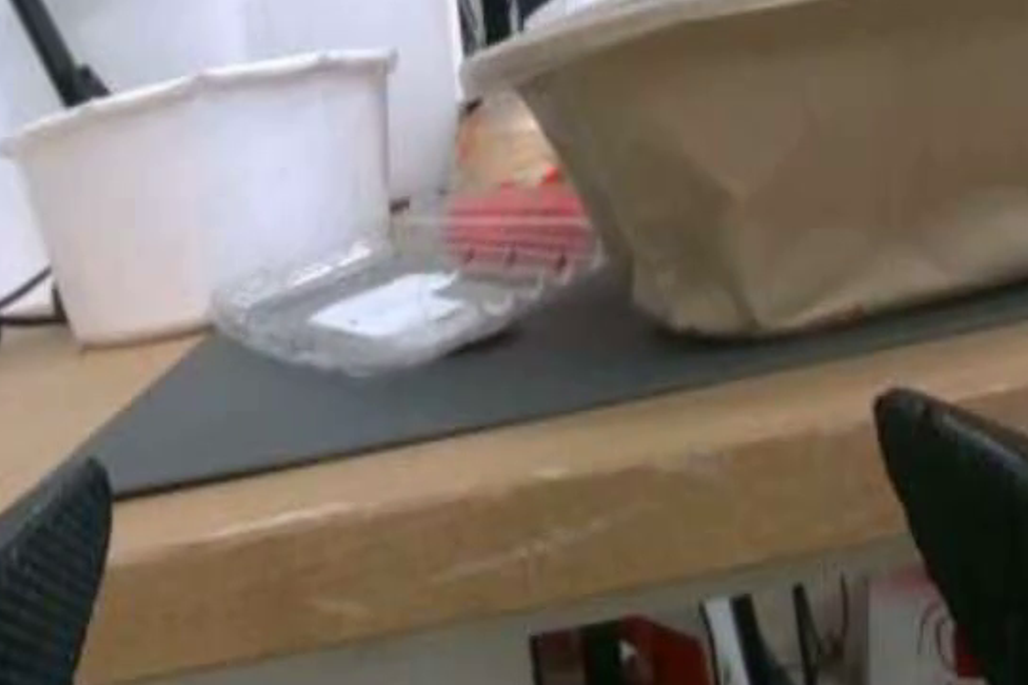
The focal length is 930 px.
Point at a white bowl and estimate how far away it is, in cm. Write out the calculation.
Location: (216, 177)
Endpoints: (45, 240), (386, 152)
Size in pixels = sqrt((386 - 45)^2 + (240 - 152)^2) = 352 px
Actual size: about 18.6 cm
Distance from the camera = focal length * actual size / size in pixels = 930 * 18.6 / 352 = 49.1 cm
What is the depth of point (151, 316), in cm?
48.0
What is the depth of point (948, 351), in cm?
21.5
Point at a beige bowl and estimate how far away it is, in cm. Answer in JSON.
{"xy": [825, 130], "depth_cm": 20.9}
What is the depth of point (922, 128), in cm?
21.1
